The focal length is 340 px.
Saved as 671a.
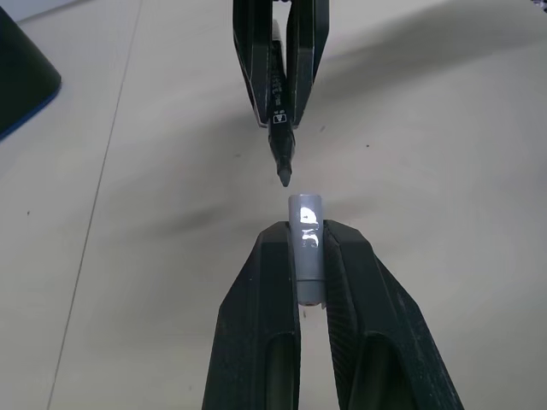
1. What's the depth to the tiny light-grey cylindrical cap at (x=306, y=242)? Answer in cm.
9.0
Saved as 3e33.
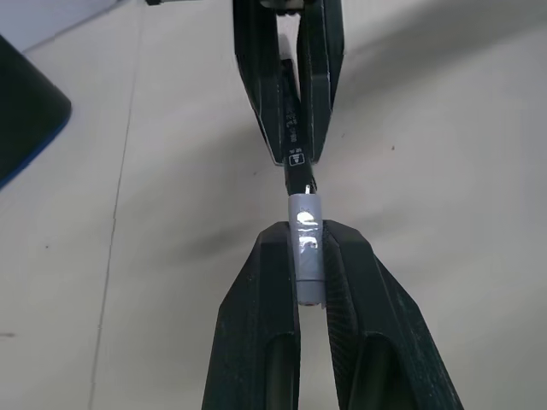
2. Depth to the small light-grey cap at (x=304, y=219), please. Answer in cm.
9.4
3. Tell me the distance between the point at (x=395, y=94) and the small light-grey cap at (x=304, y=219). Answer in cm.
17.3
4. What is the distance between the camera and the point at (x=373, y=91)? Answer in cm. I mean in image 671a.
26.0
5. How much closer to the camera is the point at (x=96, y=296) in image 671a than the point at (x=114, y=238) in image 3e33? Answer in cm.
3.5
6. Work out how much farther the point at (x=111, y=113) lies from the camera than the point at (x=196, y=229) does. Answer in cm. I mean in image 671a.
11.5
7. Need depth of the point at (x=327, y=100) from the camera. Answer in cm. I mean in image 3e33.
11.0
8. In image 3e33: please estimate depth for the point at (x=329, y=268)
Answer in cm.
8.1
